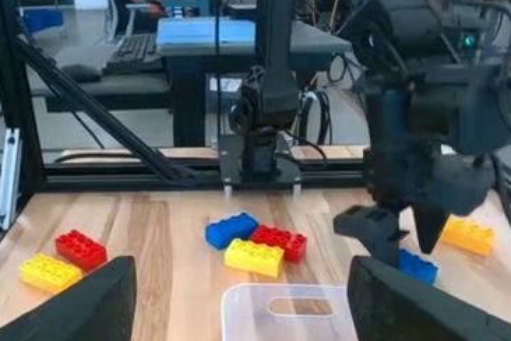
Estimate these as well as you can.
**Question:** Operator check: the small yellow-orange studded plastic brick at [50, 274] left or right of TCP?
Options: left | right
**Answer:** left

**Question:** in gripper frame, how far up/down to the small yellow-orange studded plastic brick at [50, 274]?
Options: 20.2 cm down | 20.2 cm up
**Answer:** 20.2 cm down

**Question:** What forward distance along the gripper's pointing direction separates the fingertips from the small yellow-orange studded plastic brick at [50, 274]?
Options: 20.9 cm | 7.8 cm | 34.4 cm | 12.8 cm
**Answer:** 34.4 cm

